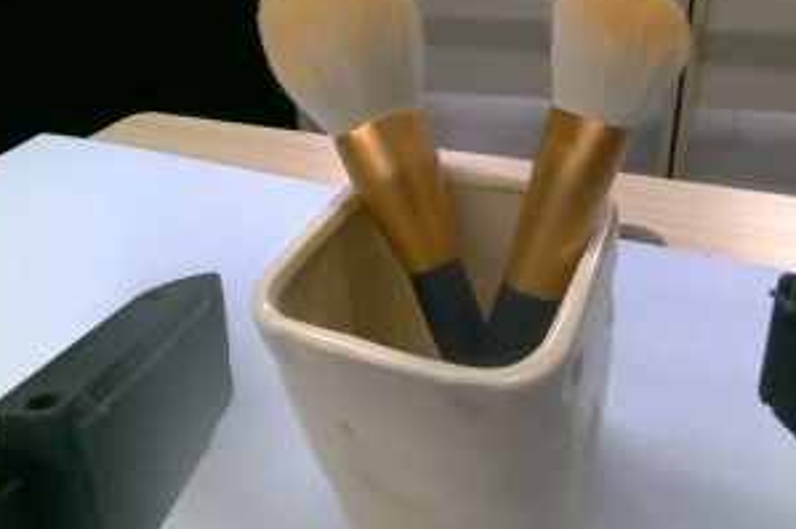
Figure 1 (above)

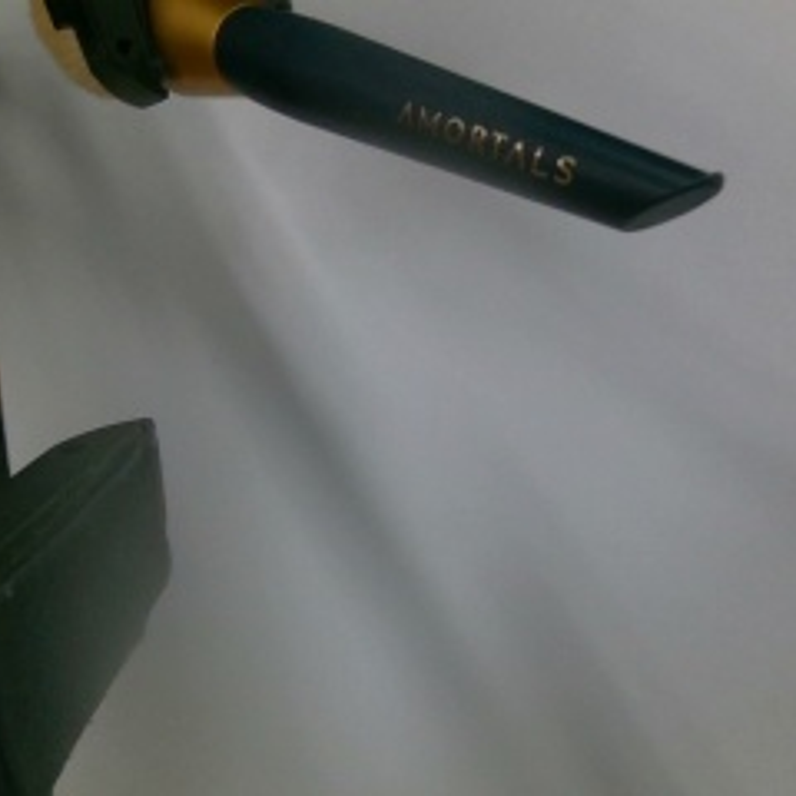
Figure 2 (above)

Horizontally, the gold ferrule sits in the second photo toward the left.
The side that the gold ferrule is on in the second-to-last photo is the right.
